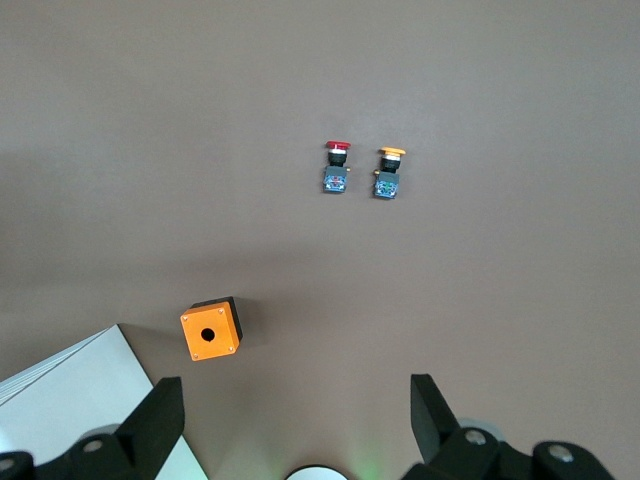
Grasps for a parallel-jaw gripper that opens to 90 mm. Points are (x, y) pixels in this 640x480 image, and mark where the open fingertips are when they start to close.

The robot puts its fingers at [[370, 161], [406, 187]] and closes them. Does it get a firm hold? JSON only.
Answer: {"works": true}

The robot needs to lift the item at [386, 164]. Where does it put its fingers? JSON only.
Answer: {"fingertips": [[369, 169], [402, 176]]}

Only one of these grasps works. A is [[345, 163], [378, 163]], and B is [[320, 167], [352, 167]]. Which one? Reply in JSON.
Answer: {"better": "B", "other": "finger_hits_object"}

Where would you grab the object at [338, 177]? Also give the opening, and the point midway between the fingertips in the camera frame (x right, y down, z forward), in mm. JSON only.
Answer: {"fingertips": [[320, 165], [353, 168]], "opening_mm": 54, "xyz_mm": [23, -119, 621]}

